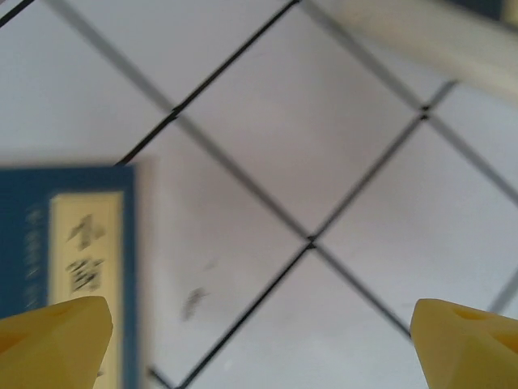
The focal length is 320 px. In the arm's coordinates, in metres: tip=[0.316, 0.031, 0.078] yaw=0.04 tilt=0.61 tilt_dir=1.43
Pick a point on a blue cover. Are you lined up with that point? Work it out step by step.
Blue cover: at (24, 235)
Going straight down, the gripper lands at: (244, 282)
Gap right in the picture ≈ -0.108 m
Gap up in the picture ≈ 0.023 m
Picture right, in the arm's axes = (cos(yaw), sin(yaw)) = (cos(0.04), sin(0.04)) = (0.999, 0.040)
Picture up, in the arm's axes = (-sin(yaw), cos(yaw)) = (-0.040, 0.999)
Move = gap right * picture right + gap up * picture up = -0.108 * (0.999, 0.040) + 0.023 * (-0.040, 0.999) = (-0.109, 0.019) m
Goal = tip + move = (0.316, 0.031) + (-0.109, 0.019) = (0.207, 0.050) m
Length of the move = sqrt((-0.109)^2 + 0.019^2) = 0.111 m
Lined up (within 0.02 m)? 0.111 >= 0.02, so no
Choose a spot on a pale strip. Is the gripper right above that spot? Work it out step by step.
Pale strip: at (421, 40)
Going straight down, the gripper lands at: (244, 282)
Gap right in the picture ≈ 0.096 m
Gap up in the picture ≈ 0.131 m
Picture right, in the arm's axes = (cos(yaw), sin(yaw)) = (cos(0.04), sin(0.04)) = (0.999, 0.040)
Picture up, in the arm's axes = (-sin(yaw), cos(yaw)) = (-0.040, 0.999)
Move = gap right * picture right + gap up * picture up = 0.096 * (0.999, 0.040) + 0.131 * (-0.040, 0.999) = (0.091, 0.135) m
Goal = tip + move = (0.316, 0.031) + (0.091, 0.135) = (0.407, 0.166) m
Length of the move = sqrt(0.091^2 + 0.135^2) = 0.163 m
Lined up (within 0.02 m)? 0.163 >= 0.02, so no
